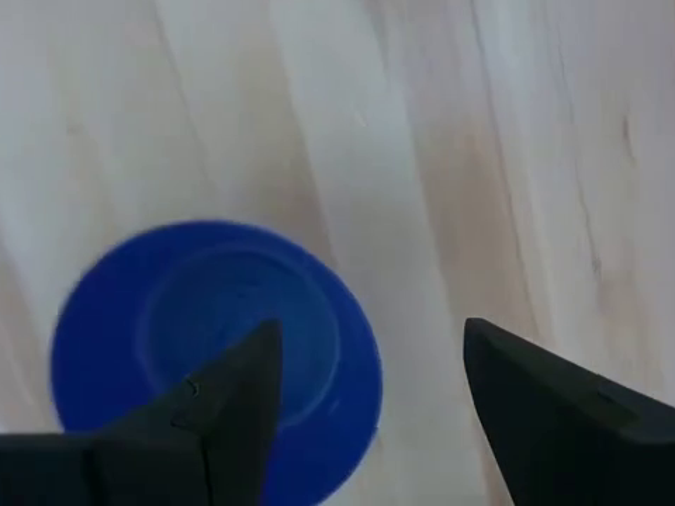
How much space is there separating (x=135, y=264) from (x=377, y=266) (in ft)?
0.334

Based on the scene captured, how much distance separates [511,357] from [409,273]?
0.109 meters

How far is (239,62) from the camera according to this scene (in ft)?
0.592

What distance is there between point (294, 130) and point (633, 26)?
0.137 meters

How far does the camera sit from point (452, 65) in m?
0.180

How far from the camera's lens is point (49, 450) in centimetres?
3.6

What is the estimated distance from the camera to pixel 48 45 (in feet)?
0.590

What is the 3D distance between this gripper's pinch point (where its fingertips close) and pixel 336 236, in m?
0.086

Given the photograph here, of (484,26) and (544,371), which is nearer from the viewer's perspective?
(544,371)

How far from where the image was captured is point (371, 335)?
195 millimetres

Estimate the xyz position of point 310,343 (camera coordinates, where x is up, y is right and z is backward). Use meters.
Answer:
(-0.039, -0.012, -0.196)

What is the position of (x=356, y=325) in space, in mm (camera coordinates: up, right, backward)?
(-31, 8, -194)

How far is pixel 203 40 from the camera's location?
0.587ft

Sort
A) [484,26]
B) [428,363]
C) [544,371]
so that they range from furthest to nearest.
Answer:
[428,363], [484,26], [544,371]

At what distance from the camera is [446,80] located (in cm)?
18.1

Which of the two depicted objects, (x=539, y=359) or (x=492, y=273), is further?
(x=492, y=273)

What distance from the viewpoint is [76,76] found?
0.182m

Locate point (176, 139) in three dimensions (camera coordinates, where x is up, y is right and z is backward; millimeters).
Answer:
(46, -66, -185)

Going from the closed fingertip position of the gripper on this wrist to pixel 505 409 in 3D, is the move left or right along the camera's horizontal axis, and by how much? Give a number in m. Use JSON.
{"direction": "right", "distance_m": 0.023}

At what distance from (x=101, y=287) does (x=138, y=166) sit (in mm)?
53

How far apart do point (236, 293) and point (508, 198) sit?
0.119 metres

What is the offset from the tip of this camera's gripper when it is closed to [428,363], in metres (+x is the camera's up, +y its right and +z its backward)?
(-0.029, 0.031, -0.090)

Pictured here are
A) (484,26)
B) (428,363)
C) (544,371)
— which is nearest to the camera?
(544,371)

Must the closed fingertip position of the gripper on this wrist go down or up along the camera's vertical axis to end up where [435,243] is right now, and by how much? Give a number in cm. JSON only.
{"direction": "up", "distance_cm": 2.3}

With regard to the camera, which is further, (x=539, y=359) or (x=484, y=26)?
(x=484, y=26)

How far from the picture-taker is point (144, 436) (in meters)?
0.056

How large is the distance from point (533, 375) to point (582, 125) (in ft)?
0.470
